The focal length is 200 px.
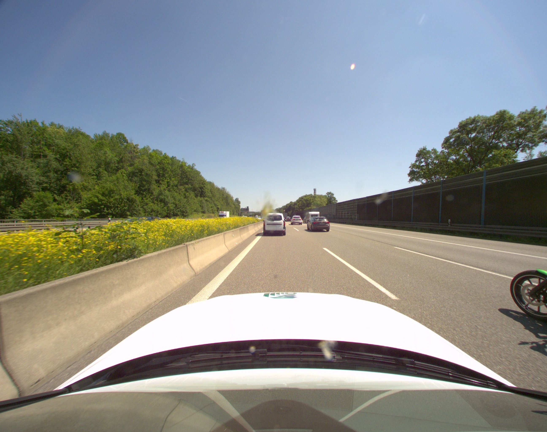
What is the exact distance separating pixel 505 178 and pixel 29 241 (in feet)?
72.8

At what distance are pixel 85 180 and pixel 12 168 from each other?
11.2 m

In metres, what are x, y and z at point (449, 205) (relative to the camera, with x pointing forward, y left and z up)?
(18.52, -15.58, 0.85)

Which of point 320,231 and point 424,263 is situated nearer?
point 424,263

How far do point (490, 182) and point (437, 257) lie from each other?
42.9ft

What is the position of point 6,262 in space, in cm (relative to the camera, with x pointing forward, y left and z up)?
(229, 304, -53)

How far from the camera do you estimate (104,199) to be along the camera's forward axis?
117 feet

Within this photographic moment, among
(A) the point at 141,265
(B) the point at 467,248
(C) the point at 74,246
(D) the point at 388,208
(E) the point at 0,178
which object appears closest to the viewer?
(C) the point at 74,246

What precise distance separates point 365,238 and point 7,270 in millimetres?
14620

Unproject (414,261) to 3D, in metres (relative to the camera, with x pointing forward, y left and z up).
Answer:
(6.77, -4.54, -1.51)

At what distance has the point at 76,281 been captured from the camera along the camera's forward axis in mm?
2398

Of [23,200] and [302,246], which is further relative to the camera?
[23,200]

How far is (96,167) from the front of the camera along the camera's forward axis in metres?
45.4

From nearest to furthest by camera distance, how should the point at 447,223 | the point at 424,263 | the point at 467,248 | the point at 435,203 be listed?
1. the point at 424,263
2. the point at 467,248
3. the point at 447,223
4. the point at 435,203

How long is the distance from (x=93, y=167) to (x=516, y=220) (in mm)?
59930

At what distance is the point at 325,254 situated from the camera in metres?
8.16

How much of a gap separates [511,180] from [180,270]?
20.2 m

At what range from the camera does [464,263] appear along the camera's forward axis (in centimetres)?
635

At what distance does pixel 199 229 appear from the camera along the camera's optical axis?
623 cm

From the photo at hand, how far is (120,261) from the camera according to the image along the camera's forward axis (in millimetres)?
3199

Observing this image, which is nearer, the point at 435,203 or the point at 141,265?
the point at 141,265

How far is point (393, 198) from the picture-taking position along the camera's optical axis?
27599 mm

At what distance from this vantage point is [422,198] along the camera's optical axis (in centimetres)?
2197
